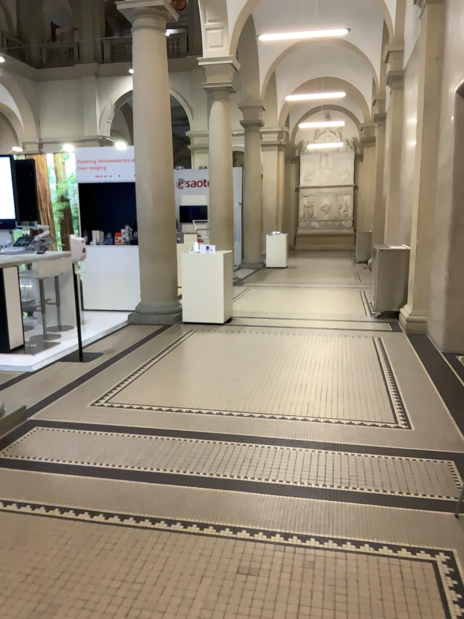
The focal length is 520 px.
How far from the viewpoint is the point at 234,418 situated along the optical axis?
3746 millimetres

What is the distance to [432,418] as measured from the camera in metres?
3.68

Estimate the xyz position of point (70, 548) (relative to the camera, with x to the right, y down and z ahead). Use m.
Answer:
(-0.71, 1.08, 2.27)

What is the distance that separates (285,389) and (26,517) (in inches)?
93.4

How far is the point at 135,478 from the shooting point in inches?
113

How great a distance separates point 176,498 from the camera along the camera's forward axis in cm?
268

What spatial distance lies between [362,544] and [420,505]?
1.58 ft

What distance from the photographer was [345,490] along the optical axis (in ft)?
8.95

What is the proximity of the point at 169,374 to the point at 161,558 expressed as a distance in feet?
8.57

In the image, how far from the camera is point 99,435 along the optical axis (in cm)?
345

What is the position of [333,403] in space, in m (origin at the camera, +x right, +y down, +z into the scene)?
(0.80, 0.78, 4.01)

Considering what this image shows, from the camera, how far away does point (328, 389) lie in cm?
433

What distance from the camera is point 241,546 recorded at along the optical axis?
2.26m

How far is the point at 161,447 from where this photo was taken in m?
3.27

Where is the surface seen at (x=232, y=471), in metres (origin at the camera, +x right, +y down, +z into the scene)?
(0.01, 0.96, 2.95)

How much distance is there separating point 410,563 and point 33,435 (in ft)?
8.03
